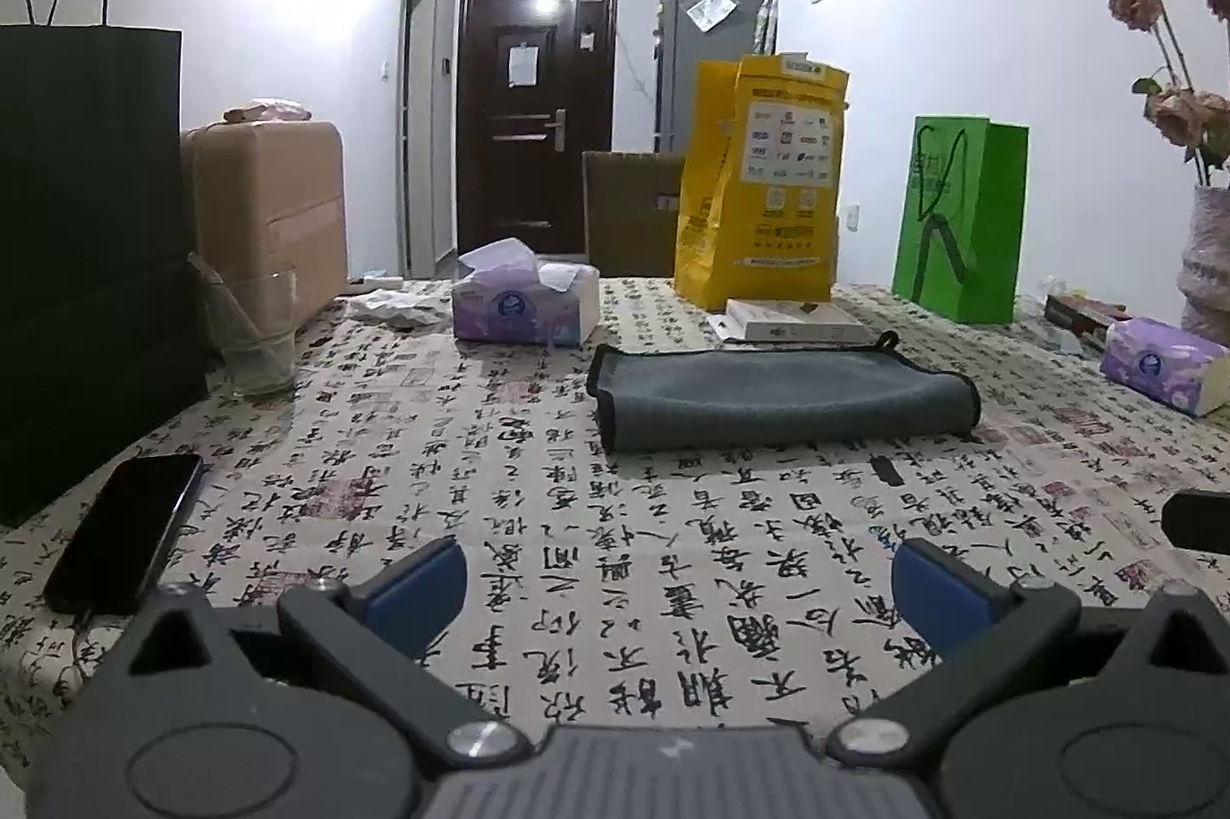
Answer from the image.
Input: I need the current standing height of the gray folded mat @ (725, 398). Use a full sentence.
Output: The gray folded mat @ (725, 398) rises 3.5 cm from the table.
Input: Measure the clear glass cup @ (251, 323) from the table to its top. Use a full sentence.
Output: The clear glass cup @ (251, 323) stands 9.2 cm high.
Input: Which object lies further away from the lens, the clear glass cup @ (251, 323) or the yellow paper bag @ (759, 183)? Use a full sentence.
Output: Comparing the yellow paper bag @ (759, 183) and the clear glass cup @ (251, 323), the more distant object is the yellow paper bag.
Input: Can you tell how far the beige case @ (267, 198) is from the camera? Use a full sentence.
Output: The beige case @ (267, 198) sits 53.2 cm from the camera.
